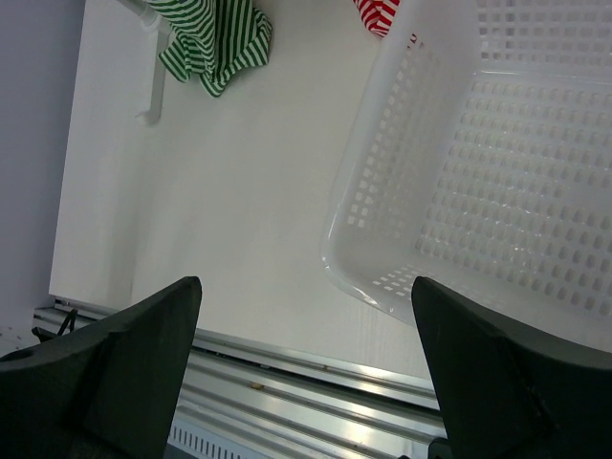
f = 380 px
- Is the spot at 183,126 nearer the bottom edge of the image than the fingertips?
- No.
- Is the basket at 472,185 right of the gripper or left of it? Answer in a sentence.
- I'm going with right.
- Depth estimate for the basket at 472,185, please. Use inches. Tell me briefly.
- Estimated at 13.7 inches.
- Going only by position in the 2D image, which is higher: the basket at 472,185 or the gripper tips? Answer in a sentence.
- In the 2D image, the basket at 472,185 appears higher than the gripper tips.
